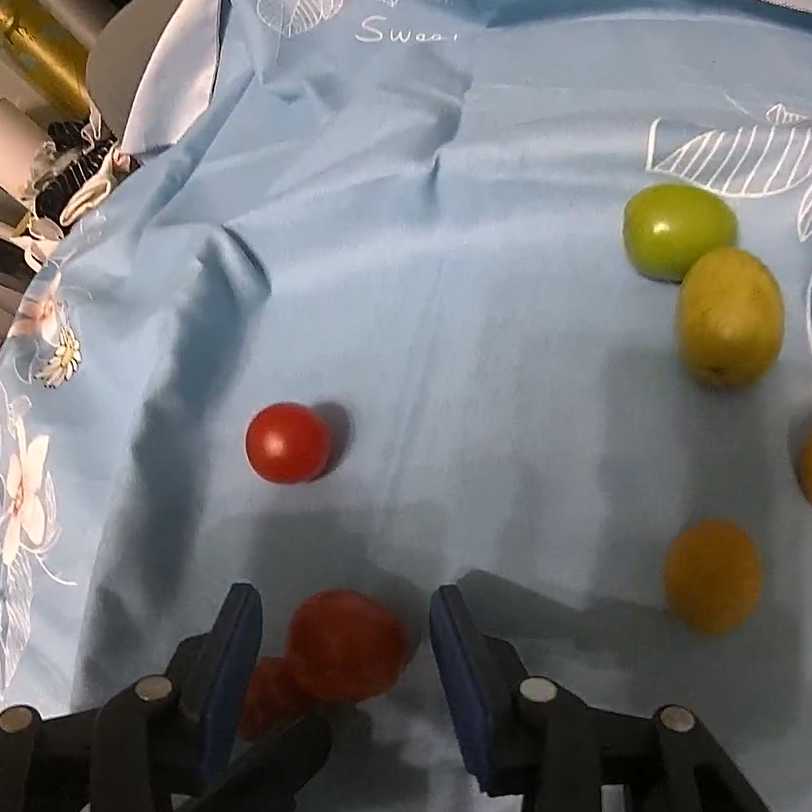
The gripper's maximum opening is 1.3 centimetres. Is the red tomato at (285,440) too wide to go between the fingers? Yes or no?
yes
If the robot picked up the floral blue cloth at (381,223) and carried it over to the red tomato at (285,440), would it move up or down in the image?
down
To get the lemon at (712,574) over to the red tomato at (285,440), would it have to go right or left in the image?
left
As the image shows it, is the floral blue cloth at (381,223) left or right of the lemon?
left
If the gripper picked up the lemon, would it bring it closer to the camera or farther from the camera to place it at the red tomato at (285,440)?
farther
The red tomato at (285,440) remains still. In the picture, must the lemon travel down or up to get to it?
up
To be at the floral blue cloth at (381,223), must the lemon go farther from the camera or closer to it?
farther
